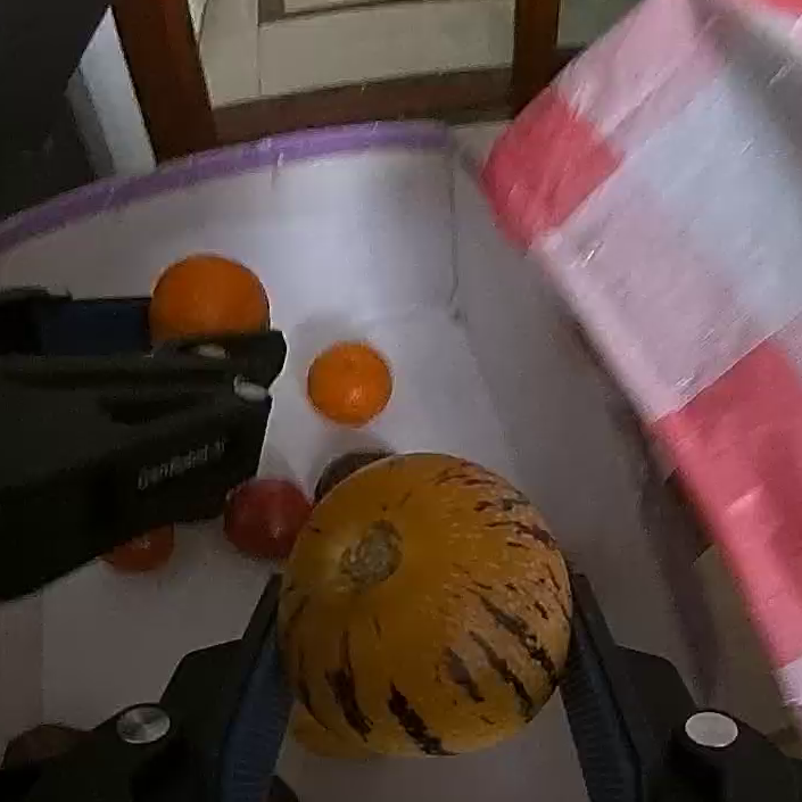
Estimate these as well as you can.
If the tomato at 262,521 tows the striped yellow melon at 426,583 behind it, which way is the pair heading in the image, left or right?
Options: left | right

left

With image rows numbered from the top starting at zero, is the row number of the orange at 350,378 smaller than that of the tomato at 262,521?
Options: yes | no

yes

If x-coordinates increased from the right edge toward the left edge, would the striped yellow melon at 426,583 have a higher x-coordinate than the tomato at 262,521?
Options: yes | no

no

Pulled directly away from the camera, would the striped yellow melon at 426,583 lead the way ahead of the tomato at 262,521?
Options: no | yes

no

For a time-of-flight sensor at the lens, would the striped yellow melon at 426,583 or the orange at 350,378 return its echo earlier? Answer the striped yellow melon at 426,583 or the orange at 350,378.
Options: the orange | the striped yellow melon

the striped yellow melon

